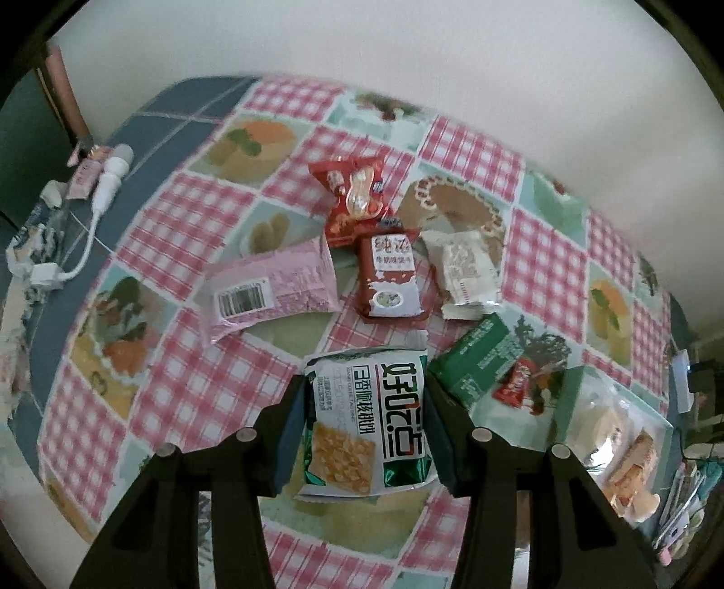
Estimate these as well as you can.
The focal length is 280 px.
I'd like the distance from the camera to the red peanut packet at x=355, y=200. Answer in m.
0.204 m

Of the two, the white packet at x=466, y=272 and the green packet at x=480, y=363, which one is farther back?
the white packet

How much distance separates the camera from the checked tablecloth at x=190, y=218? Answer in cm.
22.6 cm

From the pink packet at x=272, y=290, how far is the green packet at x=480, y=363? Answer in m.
0.152 m

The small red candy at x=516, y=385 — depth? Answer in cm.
19.3 cm

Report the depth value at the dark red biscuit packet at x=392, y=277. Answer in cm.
19.9 cm

